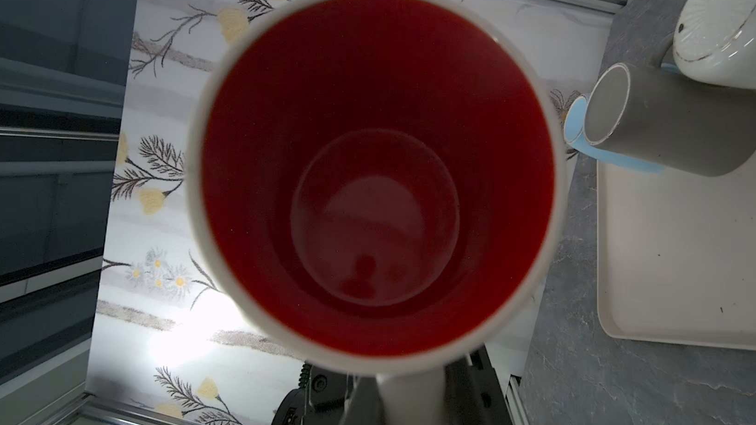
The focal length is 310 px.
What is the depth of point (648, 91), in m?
0.269
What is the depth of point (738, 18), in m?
0.207
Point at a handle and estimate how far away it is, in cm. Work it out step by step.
Location: (410, 407)
Edges: (386, 422), (444, 416)
Apparent size = √((444 - 386)² + (422 - 416)²) = 58 px
Real size ≈ 1.2 cm
Depth = focal length · real size / apparent size = 310 · 1.2 / 58 = 6.4 cm
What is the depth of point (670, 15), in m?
0.418
